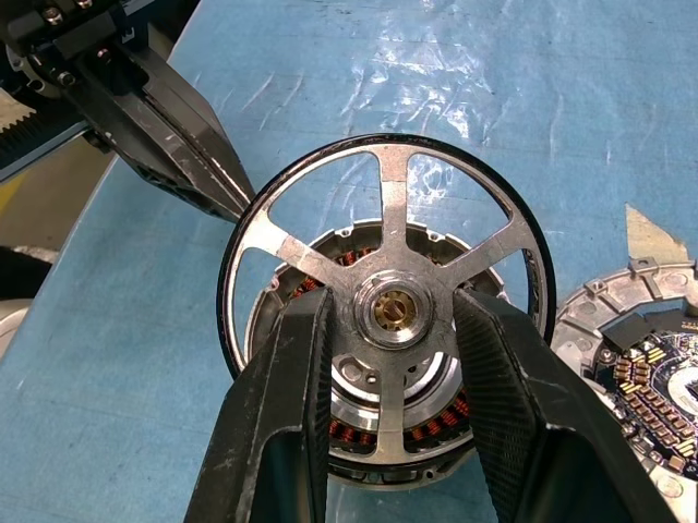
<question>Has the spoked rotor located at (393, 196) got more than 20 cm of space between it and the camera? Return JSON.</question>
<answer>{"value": false}</answer>
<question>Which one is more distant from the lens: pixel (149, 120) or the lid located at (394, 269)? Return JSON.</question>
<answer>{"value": "pixel (149, 120)"}</answer>
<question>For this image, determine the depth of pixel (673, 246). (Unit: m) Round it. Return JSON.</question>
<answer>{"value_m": 0.19}</answer>
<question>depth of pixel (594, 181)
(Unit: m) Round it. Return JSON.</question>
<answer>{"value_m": 0.21}</answer>
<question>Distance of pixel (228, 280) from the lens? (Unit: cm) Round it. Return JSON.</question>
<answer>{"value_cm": 10}</answer>
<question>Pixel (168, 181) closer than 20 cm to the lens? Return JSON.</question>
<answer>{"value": true}</answer>
